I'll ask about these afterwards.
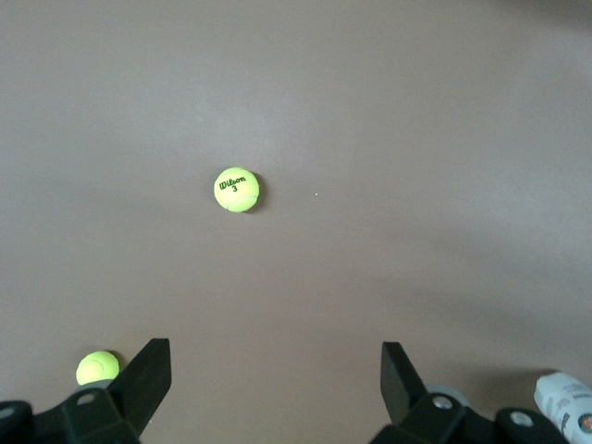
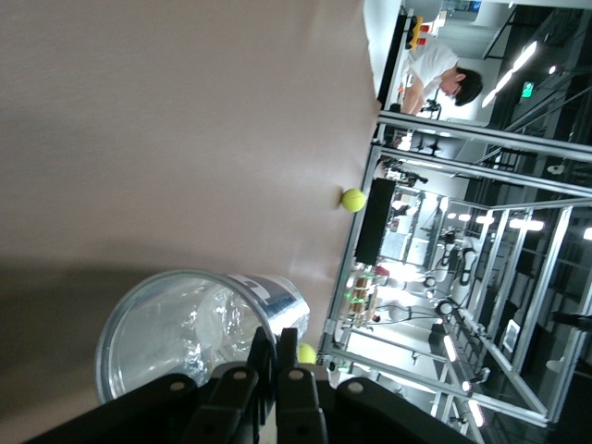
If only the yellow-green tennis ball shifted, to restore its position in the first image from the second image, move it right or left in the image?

Left.

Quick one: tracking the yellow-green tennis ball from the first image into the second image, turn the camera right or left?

Right.

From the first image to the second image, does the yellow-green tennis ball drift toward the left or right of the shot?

Right.

